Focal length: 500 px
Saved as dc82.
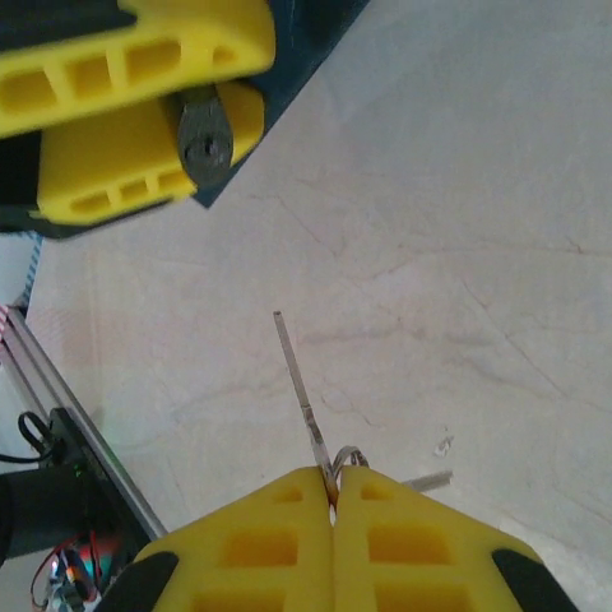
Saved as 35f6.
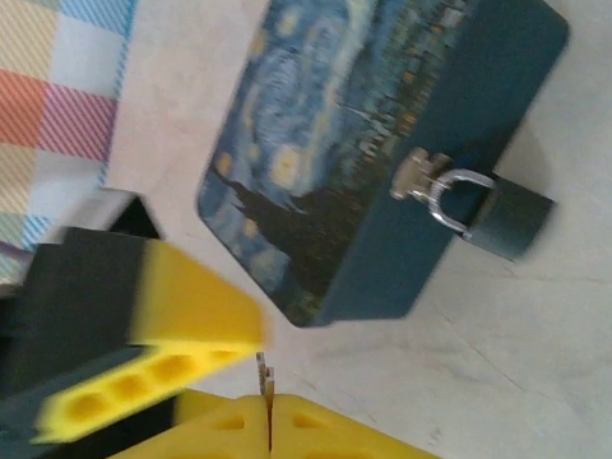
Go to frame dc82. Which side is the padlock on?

left

